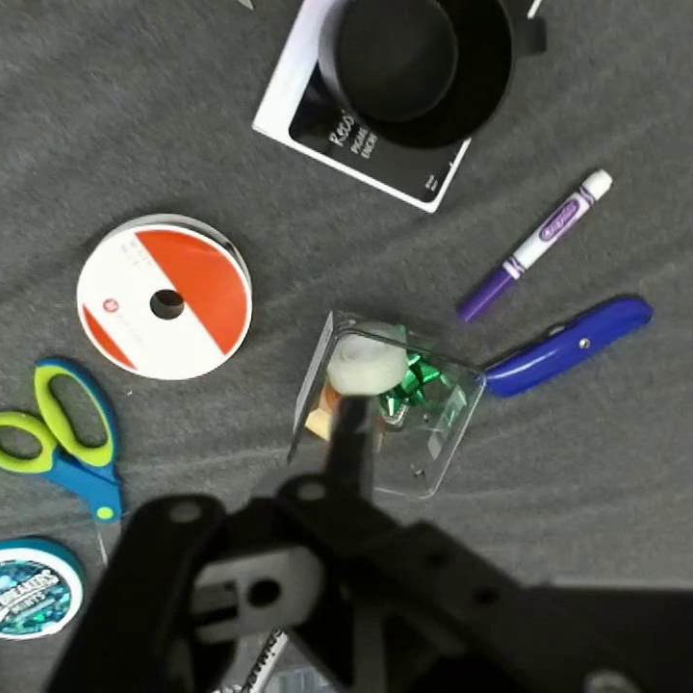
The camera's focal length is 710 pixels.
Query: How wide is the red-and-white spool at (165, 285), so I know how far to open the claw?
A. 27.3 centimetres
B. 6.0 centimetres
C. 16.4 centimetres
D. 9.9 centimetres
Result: D
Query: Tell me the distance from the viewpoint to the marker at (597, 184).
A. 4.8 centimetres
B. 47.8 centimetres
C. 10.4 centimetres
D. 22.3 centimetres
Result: B
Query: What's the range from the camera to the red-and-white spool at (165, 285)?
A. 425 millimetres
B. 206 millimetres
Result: A
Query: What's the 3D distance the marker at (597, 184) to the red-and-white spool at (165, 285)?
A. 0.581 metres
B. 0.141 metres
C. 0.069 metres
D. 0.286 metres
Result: D
